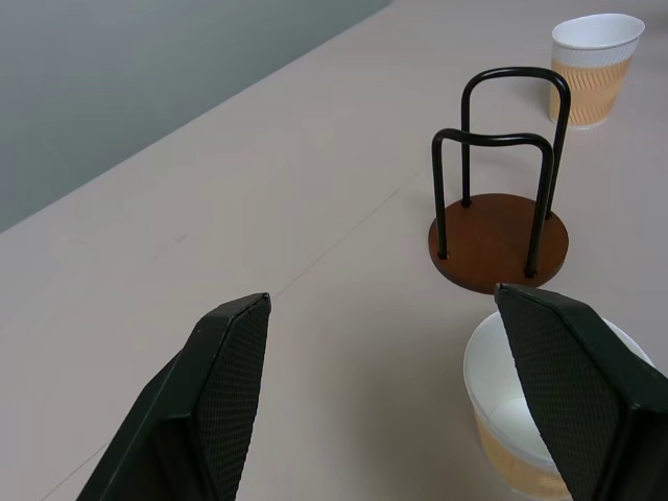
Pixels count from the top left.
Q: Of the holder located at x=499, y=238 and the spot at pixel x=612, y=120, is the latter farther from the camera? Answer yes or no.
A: Yes
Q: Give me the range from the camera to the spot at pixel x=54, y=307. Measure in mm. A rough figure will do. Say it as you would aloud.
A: Three hundred ninety-six millimetres
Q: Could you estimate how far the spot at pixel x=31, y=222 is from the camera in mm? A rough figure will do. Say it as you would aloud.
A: Five hundred twenty-five millimetres
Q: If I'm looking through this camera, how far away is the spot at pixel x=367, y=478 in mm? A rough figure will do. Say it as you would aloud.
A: Two hundred twenty-four millimetres
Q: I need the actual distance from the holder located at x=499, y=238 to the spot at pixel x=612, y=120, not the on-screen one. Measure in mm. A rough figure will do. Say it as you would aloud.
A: Two hundred ten millimetres
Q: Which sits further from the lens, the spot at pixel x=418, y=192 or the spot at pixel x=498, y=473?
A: The spot at pixel x=418, y=192
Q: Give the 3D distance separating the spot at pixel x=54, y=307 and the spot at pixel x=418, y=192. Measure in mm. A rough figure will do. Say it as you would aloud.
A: Three hundred sixty-eight millimetres
